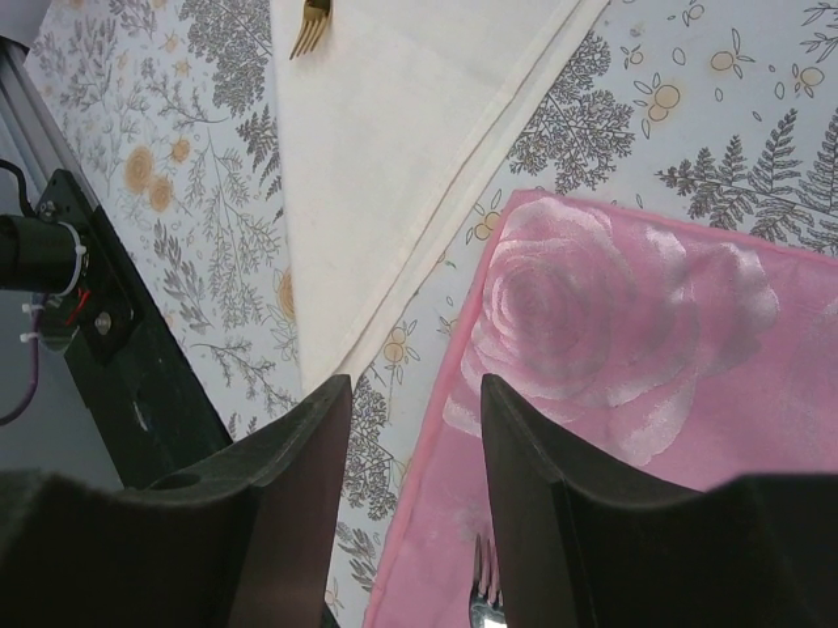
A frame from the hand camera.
[INFO] the gold fork depth along approach from fingertips: 11 inches
[INFO] lateral gap from the jaws to the gold fork: 3 inches left
[INFO] L/R of the floral cloth located at column 690, row 110 w.r.t. gripper: Right
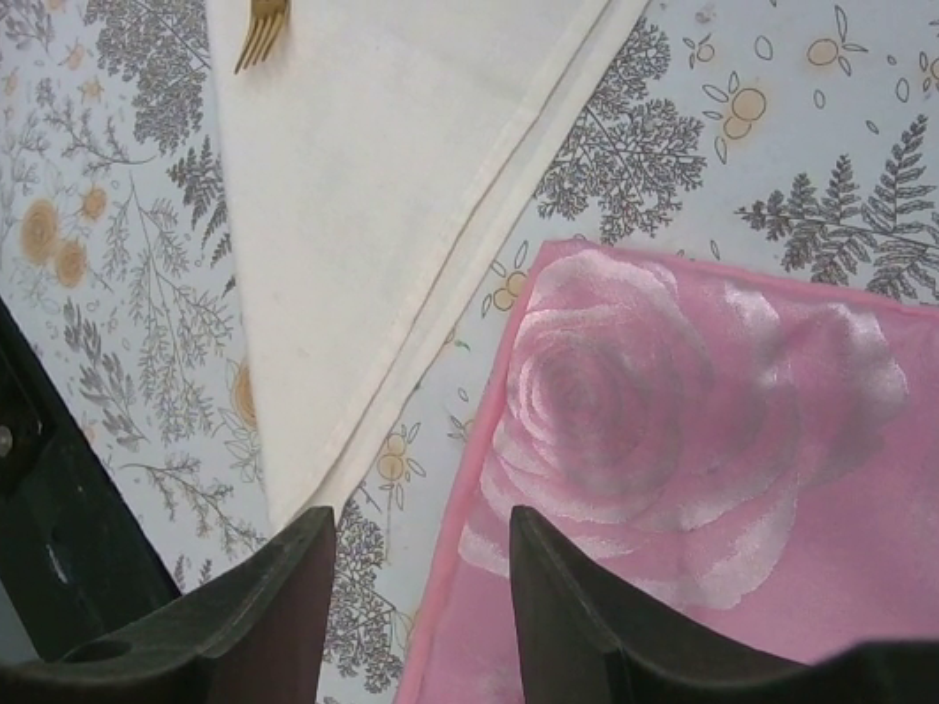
[INFO] the cloth located at column 393, row 137 depth along approach from fingertips: 8 inches
[INFO] lateral gap from the jaws to the fork located at column 262, row 34: 3 inches left
[INFO] L/R of the cloth located at column 393, row 137 w.r.t. gripper: Left
